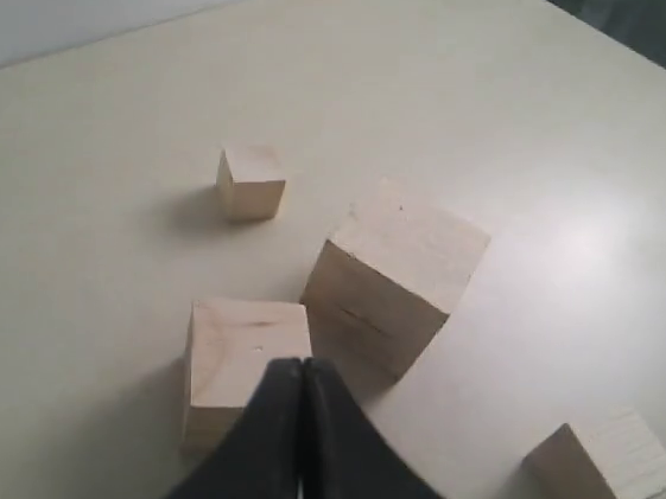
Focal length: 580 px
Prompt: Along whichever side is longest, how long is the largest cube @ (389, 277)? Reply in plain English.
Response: Lengthwise, the largest cube @ (389, 277) comes in at around 11.0 cm.

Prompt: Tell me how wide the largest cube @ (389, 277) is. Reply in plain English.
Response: Width-wise, the largest cube @ (389, 277) comes in at 7.8 cm.

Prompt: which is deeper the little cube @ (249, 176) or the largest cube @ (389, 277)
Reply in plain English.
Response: Comparing the largest cube @ (389, 277) and the little cube @ (249, 176), the more distant object is the little cube.

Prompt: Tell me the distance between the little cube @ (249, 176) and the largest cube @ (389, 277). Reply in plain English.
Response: As the crow flies, the little cube @ (249, 176) to the largest cube @ (389, 277) is 13.3 cm.

